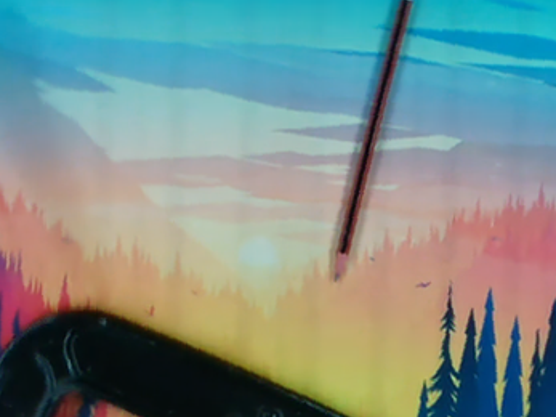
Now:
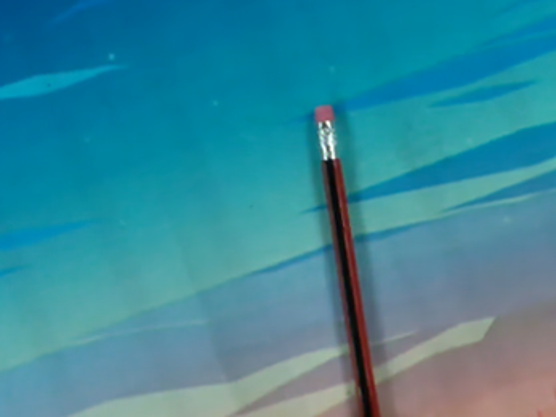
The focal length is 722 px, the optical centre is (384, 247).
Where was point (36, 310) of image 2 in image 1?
[181, 13]
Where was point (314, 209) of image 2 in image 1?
[382, 28]
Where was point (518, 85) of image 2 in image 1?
[531, 7]
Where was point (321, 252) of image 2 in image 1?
[375, 56]
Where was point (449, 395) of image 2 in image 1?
[415, 175]
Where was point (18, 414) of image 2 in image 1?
[141, 74]
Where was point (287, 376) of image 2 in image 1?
[322, 122]
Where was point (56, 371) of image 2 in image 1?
[178, 57]
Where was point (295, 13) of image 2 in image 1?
out of view
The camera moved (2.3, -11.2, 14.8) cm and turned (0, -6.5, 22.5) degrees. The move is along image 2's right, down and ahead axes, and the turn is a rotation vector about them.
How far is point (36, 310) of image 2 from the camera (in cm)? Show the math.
Same point in image 1: (181, 13)
Lens distortion: small
With the camera's turn undone = (181, 13) rotated by (0, 6.5, -22.5) degrees = (194, 97)
Disparity in y = 97 - 310 = -213 px
Pixels from centre = 97 - 247 = -150 px
Depth = (focal length * move down - pixels from centre * move ahead) / disparity = (722 * (-11.2) - (-150) * 14.8) / (-213) = (-8086.4 - (-2220)) / (-213) = -5866.4 / (-213) = 27.5 cm
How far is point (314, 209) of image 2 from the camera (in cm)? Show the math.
Same point in image 1: (382, 28)
Lens distortion: small
With the camera's turn undone = (382, 28) rotated by (0, 6.5, -22.5) degrees = (378, 30)
Disparity in y = 30 - 209 = -179 px
Pixels from centre = 30 - 247 = -217 px
Depth = (focal length * move down - pixels from centre * move ahead) / disparity = (722 * (-11.2) - (-217) * 14.8) / (-179) = (-8086.4 - (-3211.6)) / (-179) = -4874.8 / (-179) = 27.2 cm
